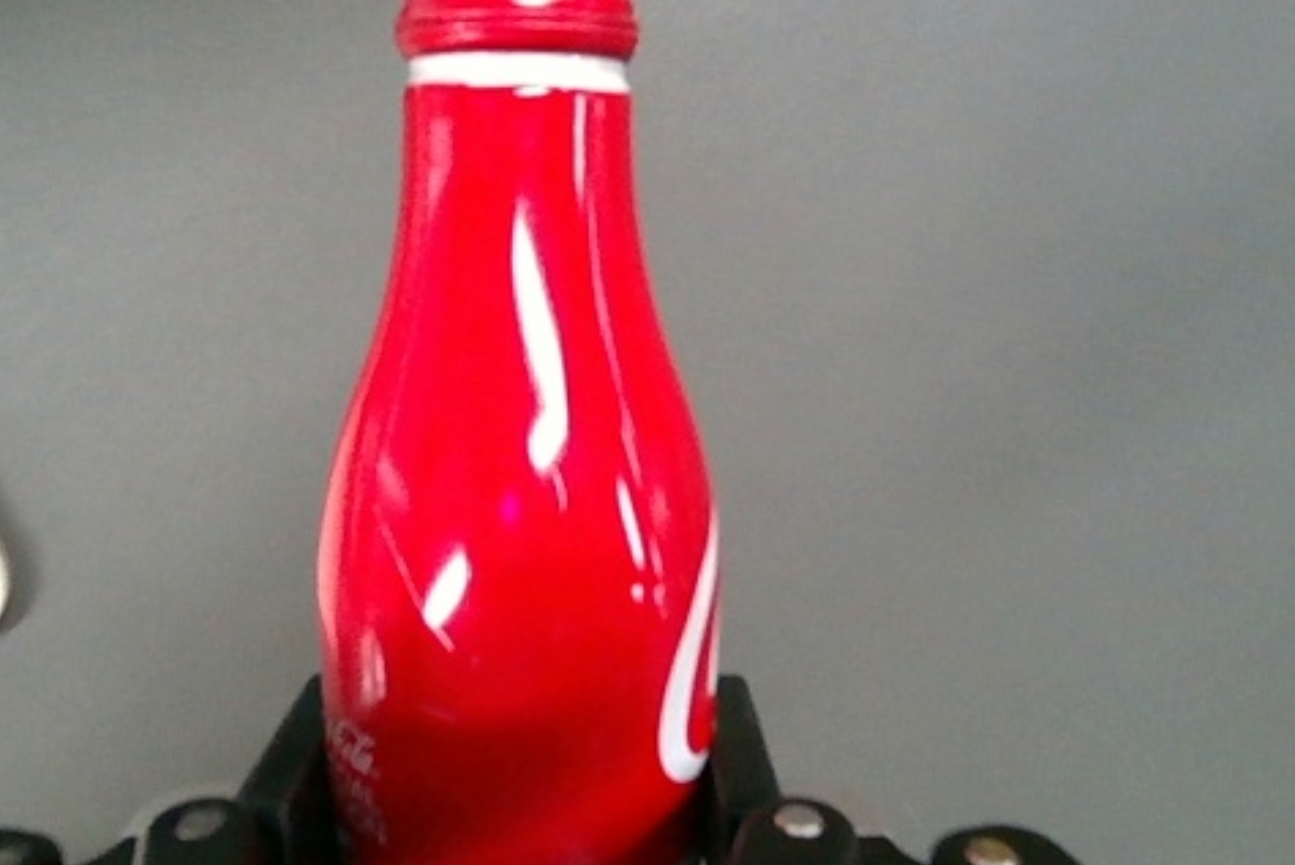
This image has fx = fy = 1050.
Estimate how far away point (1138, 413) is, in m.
0.462
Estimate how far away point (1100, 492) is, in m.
0.468
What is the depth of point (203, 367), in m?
0.428
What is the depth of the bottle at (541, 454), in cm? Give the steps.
Actual size ≈ 4.2 cm
Endpoints: (339, 454), (702, 454)
Apparent size = 702 - 339 = 363 px
Depth = focal length · actual size / apparent size = 1050 · 4.2 / 363 = 12.1 cm
